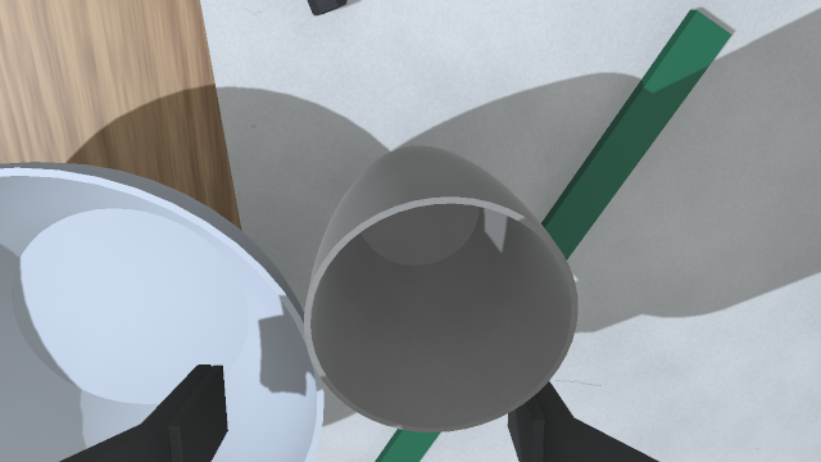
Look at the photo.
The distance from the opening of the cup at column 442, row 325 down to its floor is 5.2 centimetres.
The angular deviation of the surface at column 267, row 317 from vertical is 41°.
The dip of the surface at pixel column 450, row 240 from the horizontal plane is 0°.
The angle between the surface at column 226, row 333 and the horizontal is 0°.
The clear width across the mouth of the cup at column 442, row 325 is 4.5 centimetres.
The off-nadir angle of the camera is 25°.
